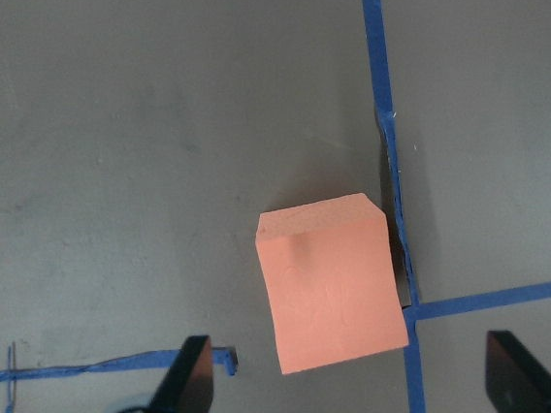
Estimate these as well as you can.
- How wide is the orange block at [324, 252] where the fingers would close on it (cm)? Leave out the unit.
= 5.5
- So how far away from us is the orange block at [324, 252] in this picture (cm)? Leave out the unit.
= 19.4
